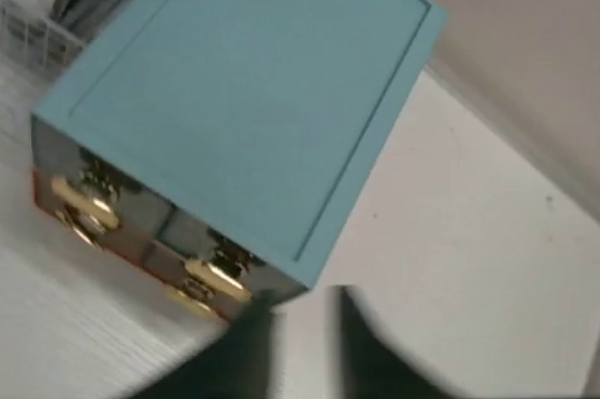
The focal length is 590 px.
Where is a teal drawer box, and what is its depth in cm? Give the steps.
Pixel: (209, 140)
Edge pixels: (119, 12), (356, 198)
Span in the image = sqrt((356 - 119)^2 + (198 - 12)^2) = 301 px
True span ≈ 16.0 cm
Distance from the camera = focal length * true span / span in the image = 590 * 16.0 / 301 = 31.4 cm
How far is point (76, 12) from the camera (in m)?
0.355
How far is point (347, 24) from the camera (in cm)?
37.1
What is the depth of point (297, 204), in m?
0.318
